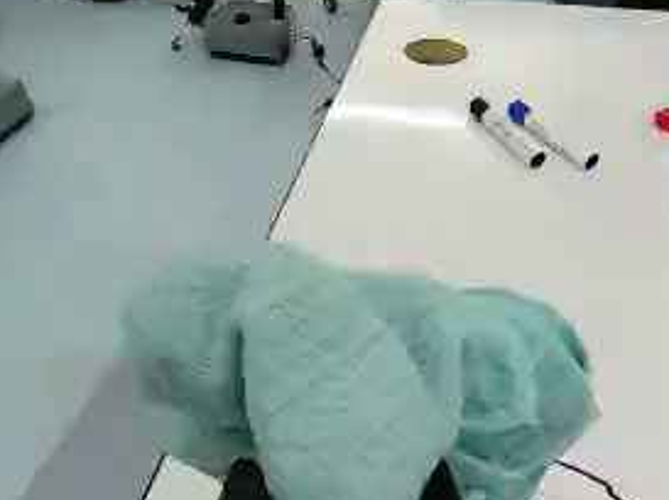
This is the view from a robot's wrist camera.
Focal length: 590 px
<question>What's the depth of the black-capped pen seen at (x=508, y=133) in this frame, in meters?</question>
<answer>0.596 meters</answer>
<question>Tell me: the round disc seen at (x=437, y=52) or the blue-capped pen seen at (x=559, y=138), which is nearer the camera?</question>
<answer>the blue-capped pen</answer>
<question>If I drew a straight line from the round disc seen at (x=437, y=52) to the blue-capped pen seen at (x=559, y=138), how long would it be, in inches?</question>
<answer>9.2 inches</answer>
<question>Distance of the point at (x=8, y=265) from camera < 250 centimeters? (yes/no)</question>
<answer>yes</answer>
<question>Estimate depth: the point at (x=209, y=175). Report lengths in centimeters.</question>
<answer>198.2 centimeters</answer>
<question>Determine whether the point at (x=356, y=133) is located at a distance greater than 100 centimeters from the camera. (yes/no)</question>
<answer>no</answer>
